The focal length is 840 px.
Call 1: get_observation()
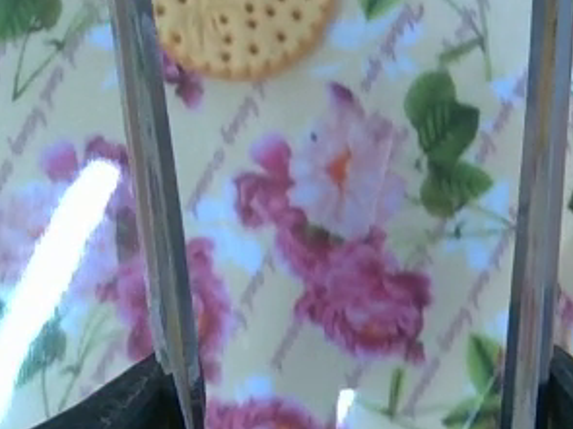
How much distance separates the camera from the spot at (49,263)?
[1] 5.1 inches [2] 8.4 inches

2

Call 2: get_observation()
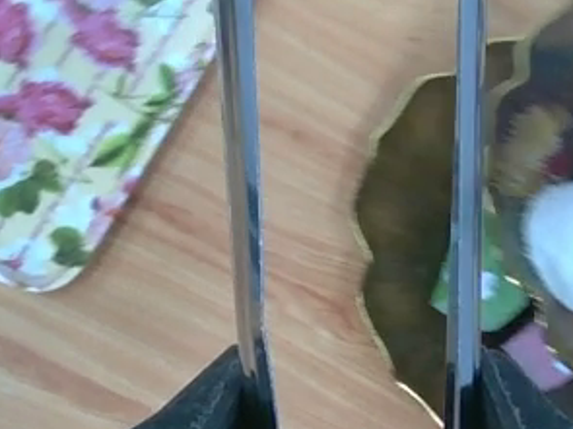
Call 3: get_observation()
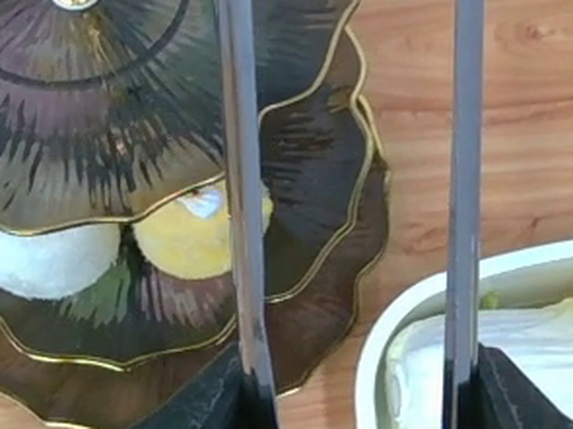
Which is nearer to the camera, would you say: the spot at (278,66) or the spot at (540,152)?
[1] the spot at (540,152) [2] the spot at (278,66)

2

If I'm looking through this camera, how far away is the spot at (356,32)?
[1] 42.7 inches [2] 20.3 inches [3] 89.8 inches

2

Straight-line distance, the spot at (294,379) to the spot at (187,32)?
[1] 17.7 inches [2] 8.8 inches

2

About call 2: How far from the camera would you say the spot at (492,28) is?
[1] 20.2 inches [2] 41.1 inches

1

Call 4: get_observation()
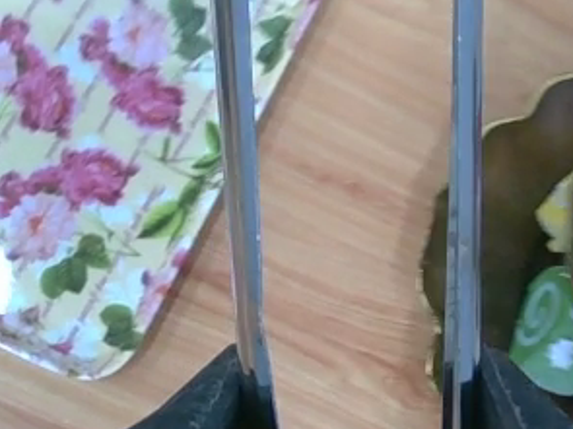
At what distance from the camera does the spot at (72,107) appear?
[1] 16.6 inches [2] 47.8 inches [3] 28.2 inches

1

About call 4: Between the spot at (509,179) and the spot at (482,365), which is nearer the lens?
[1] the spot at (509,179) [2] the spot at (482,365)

2

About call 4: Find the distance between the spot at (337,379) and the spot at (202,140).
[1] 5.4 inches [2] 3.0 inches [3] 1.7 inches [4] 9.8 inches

1

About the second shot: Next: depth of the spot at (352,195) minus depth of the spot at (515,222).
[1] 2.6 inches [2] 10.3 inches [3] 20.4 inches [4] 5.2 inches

4

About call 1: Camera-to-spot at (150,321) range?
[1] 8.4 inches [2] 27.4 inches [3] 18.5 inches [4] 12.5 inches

1

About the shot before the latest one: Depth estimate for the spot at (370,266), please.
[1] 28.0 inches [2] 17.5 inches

2

